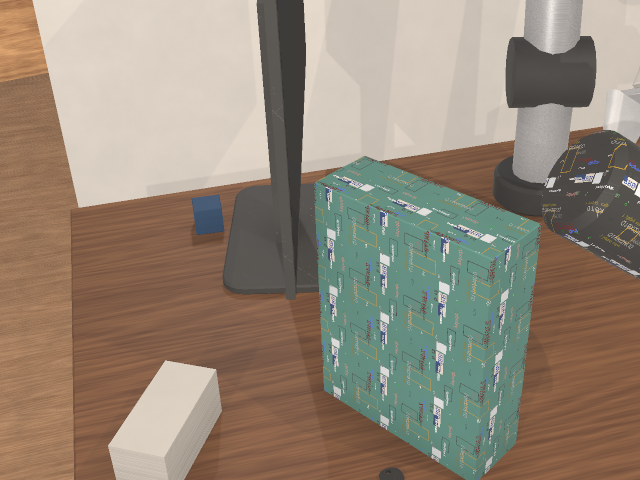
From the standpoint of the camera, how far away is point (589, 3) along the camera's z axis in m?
1.348

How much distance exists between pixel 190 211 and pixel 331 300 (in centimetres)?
39.0

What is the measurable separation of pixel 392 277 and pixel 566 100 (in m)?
0.412

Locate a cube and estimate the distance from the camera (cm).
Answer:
[208, 214], 98.1 cm

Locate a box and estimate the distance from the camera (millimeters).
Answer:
(425, 310), 620 millimeters

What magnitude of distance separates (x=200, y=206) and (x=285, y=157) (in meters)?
0.383

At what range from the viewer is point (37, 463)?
159.9 centimetres

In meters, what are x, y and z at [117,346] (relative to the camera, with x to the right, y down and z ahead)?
(-0.196, 0.103, 0.828)

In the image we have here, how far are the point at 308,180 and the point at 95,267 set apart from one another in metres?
0.297

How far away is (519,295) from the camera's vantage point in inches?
23.71

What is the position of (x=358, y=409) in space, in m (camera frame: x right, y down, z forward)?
(0.033, 0.146, 0.737)

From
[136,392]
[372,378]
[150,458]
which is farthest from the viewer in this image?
[136,392]

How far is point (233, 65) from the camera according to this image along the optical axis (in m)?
1.255

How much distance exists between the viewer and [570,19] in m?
0.904

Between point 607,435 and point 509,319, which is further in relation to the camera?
point 607,435

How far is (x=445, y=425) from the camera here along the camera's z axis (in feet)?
2.166

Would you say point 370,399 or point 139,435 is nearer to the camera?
point 139,435

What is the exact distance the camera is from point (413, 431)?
693mm

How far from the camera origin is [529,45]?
92.3 cm
